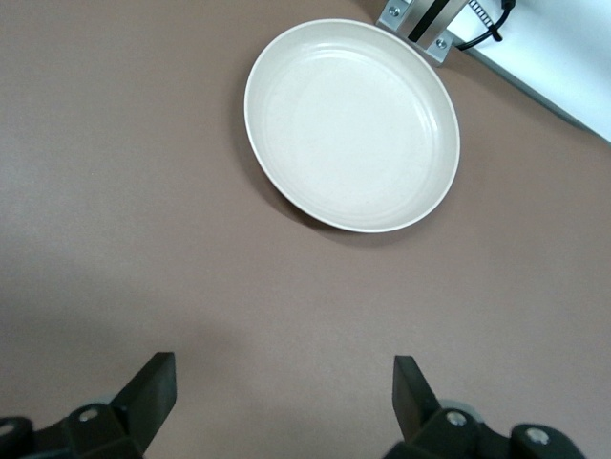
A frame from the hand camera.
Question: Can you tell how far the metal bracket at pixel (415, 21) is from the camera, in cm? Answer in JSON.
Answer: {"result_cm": 36.1}

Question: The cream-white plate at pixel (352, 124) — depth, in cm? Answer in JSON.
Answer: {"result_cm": 33.9}

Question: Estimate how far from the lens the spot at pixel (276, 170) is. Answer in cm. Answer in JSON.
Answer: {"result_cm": 30.3}

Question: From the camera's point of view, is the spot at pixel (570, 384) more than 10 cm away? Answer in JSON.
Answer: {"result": true}

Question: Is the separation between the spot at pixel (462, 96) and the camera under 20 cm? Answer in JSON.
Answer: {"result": false}

